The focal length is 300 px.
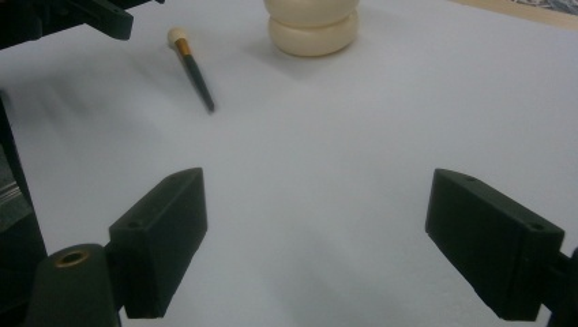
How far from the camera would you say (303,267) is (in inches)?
6.84

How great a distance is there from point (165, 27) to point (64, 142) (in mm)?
224

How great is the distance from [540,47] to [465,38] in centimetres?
6.8

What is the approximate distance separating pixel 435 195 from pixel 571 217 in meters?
0.147

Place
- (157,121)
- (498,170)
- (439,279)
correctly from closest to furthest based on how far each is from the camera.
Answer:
(439,279) → (498,170) → (157,121)

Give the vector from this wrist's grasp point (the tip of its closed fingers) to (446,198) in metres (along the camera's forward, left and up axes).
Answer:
(-0.020, -0.040, -0.004)

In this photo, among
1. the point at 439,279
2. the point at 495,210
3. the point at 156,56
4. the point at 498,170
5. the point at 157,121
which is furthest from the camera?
the point at 156,56

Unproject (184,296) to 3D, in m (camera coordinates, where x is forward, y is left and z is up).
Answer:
(0.169, 0.060, -0.076)

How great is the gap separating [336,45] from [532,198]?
219mm

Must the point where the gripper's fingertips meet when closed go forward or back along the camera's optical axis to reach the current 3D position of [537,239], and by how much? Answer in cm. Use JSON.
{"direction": "back", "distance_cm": 4.7}

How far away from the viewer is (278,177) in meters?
0.219

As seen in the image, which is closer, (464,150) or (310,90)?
(464,150)

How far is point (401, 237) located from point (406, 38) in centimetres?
24.8

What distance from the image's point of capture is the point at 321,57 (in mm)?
322

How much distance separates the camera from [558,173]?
0.649 ft

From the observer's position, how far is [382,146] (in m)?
0.230

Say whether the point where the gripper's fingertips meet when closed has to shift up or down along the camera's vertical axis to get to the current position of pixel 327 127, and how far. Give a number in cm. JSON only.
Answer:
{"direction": "up", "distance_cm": 3.7}

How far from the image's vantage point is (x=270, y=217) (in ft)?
0.650

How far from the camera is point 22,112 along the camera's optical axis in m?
0.307

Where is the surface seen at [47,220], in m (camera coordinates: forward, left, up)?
(0.214, 0.175, -0.041)

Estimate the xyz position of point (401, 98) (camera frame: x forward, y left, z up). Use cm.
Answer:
(26.5, -10.1, 5.8)

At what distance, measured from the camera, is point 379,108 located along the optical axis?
0.260 m

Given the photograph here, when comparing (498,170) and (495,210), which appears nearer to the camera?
(495,210)

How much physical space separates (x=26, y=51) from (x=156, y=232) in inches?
19.64

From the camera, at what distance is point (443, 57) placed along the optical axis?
0.301 metres

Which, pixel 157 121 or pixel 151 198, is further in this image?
pixel 157 121

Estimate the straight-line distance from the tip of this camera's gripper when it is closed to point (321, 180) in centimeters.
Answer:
10.3
